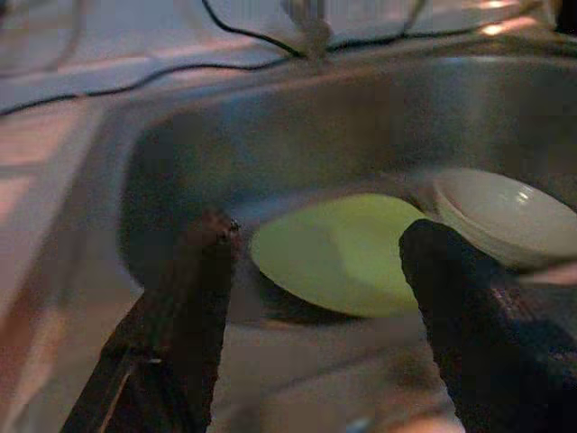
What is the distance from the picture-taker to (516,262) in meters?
0.388

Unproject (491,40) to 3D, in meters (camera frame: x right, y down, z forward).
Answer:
(0.279, -0.249, 0.497)

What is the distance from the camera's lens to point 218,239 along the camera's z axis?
0.089 metres

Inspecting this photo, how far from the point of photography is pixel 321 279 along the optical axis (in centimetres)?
38.7

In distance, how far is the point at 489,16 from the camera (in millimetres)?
558

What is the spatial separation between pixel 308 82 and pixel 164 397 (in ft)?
1.388

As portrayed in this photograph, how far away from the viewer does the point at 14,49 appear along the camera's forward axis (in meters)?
0.404

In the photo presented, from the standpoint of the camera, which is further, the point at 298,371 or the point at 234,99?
the point at 234,99

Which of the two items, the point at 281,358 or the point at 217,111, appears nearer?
the point at 281,358

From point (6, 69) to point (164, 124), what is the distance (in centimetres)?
21.1

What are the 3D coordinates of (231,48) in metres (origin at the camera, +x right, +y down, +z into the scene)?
(-0.076, -0.221, 0.466)

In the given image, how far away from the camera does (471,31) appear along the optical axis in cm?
55.6

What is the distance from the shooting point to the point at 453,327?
77 millimetres

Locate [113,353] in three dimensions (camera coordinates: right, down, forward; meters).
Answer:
(-0.030, 0.022, 0.061)

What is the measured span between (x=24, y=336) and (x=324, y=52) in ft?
1.379

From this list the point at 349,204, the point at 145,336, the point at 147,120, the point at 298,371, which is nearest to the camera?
the point at 145,336

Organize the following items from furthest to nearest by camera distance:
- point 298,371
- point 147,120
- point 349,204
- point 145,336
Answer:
point 349,204, point 147,120, point 298,371, point 145,336

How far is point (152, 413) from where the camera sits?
6.0 cm

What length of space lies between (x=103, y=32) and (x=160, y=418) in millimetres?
483

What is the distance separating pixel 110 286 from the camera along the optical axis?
0.556 feet

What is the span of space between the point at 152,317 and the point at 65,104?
45.9cm

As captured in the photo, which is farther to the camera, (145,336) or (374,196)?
(374,196)

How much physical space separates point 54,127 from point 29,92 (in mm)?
97
